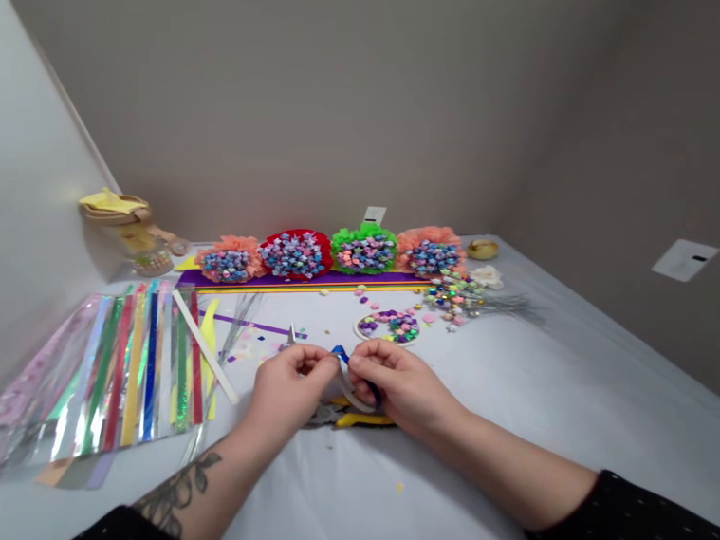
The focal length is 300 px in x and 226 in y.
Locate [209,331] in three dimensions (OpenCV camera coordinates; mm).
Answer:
(-214, 117, 398)

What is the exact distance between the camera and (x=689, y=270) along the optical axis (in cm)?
43.0

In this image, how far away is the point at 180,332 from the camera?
37.9cm

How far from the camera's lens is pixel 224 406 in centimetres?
32.0

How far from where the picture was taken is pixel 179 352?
358 millimetres

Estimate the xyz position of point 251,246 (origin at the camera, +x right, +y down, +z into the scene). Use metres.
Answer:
(-0.184, -0.054, 0.482)

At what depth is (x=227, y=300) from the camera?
0.461 meters

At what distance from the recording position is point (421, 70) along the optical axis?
3.028 ft

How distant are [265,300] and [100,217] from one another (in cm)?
30.0

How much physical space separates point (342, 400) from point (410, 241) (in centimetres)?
34.5

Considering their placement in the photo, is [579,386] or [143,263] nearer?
[579,386]

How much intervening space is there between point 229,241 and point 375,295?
0.272 metres

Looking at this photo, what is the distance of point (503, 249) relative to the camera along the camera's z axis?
2.282 ft

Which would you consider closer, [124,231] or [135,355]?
[135,355]

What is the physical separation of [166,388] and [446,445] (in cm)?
29.9

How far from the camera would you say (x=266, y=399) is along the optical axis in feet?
0.827

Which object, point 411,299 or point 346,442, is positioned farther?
point 411,299

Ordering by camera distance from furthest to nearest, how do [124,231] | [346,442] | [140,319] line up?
1. [124,231]
2. [140,319]
3. [346,442]

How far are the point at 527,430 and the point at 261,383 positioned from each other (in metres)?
0.286

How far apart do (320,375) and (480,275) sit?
0.384m

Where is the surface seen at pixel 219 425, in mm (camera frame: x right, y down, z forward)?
(-151, 222, 303)

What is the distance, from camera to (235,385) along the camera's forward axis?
340 millimetres

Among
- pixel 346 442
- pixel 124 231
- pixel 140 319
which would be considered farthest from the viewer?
pixel 124 231
